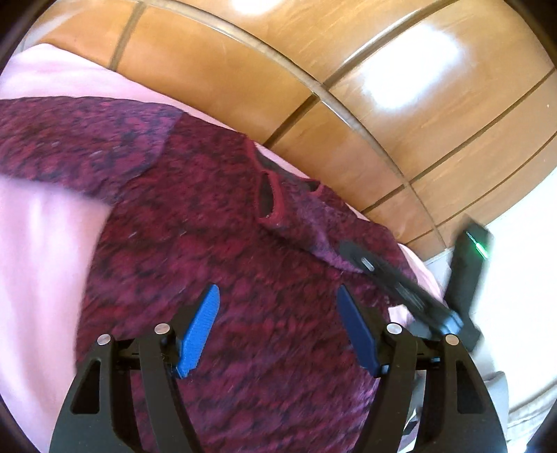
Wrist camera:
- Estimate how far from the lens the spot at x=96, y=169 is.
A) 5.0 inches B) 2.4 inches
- A
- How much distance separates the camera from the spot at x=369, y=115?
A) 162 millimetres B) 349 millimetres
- B
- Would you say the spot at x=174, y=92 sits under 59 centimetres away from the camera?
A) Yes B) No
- A
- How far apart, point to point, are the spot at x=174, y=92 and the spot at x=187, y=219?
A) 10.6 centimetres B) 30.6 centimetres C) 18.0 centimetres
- B
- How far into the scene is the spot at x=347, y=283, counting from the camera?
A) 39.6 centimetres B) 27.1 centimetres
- B
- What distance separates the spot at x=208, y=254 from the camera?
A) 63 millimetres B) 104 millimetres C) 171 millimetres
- C
